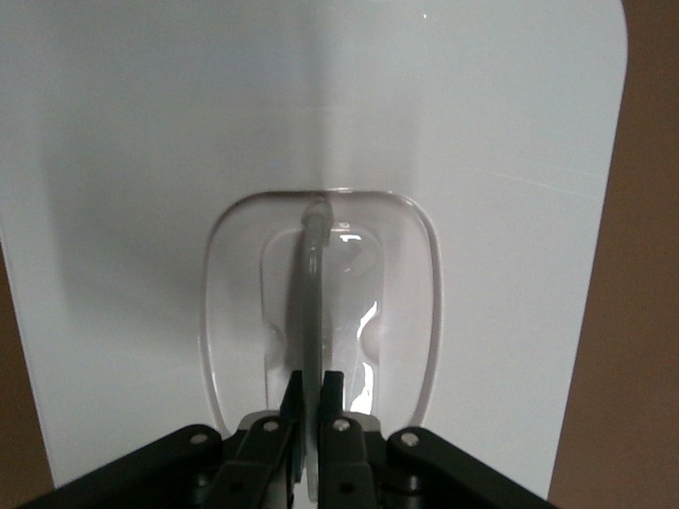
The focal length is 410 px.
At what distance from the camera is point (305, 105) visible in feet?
0.566

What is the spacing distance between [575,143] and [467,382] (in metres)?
0.127

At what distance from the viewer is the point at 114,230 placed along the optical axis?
183 millimetres

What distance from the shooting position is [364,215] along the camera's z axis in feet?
0.630

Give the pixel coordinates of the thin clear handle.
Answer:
[310, 317]

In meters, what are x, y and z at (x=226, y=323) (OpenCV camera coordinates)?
(-0.057, 0.032, 0.202)

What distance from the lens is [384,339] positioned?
20.8 cm

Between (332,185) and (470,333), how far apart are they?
0.333 ft

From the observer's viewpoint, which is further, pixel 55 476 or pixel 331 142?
pixel 55 476

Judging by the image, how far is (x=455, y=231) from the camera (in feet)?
0.631

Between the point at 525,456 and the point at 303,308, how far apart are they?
0.558 ft

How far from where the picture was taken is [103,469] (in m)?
0.099

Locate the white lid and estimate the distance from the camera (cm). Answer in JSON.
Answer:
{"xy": [138, 160], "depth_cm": 17.5}

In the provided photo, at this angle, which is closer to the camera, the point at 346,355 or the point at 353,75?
the point at 353,75

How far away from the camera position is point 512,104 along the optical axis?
6.94 inches

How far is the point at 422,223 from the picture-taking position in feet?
0.631

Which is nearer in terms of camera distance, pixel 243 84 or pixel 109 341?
pixel 243 84

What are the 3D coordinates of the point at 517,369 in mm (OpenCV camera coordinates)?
(92, 59, 217)

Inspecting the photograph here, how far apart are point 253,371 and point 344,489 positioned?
13.0cm
